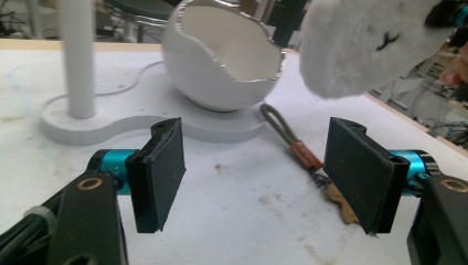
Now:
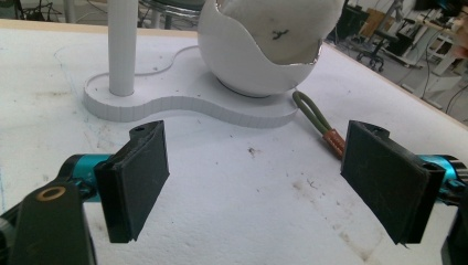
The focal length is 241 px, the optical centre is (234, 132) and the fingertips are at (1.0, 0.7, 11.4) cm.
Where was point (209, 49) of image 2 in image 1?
[173, 65]
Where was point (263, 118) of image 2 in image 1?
[230, 133]
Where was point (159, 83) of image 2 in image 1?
[123, 102]
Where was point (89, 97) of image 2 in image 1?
[46, 122]
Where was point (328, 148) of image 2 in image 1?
[294, 160]
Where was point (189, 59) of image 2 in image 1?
[156, 75]
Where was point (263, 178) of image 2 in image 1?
[230, 194]
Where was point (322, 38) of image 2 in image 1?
[285, 51]
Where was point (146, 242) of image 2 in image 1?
out of view
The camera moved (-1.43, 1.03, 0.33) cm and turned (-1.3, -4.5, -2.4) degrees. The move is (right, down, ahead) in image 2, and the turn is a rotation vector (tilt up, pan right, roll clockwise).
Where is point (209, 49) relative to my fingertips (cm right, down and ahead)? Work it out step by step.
Match in image 1: (173, 65)
Lens distortion: small
Without the rotation = (173, 65) rotated by (1.3, 4.5, 2.4) degrees = (195, 58)
Disparity in x = 195 - 209 = -14 px
Pixels from centre = 195 - 234 = -39 px
Depth = (focal length × move right - pixels from centre × move ahead) / disparity = (241 × (-1.43) - (-39) × 0.33) / (-14) = (-344.63 - (-12.87)) / (-14) = -331.76 / (-14) = 23.7 cm
Right of the camera = (x - centre x) × depth / focal length = (209 - 234) × 23.7 / 241 = -2.5 cm
Down from the camera = (y - centre y) × depth / focal length = (49 - 132) × 23.7 / 241 = -8.2 cm
Offset = (right, down, depth) - fingertips = (-2.5, -8.2, 23.7) - (1.0, 0.7, 11.4) = (-3.5, -8.9, 12.3) cm
Would the fingertips close on that exact spot? no
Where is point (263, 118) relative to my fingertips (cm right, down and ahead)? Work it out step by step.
Match in image 1: (230, 133)
Lens distortion: small
Without the rotation = (230, 133) rotated by (1.3, 4.5, 2.4) degrees = (249, 128)
Disparity in x = 249 - 263 = -14 px
Pixels from centre = 249 - 234 = 15 px
Depth = (focal length × move right - pixels from centre × move ahead) / disparity = (241 × (-1.43) - 15 × 0.33) / (-14) = (-344.63 - 4.95) / (-14) = -349.58 / (-14) = 25.0 cm
Right of the camera = (x - centre x) × depth / focal length = (263 - 234) × 25.0 / 241 = 3.0 cm
Down from the camera = (y - centre y) × depth / focal length = (118 - 132) × 25.0 / 241 = -1.5 cm
Offset = (right, down, depth) - fingertips = (3.0, -1.5, 25.0) - (1.0, 0.7, 11.4) = (2.0, -2.2, 13.6) cm
Would the fingertips close on that exact spot? no
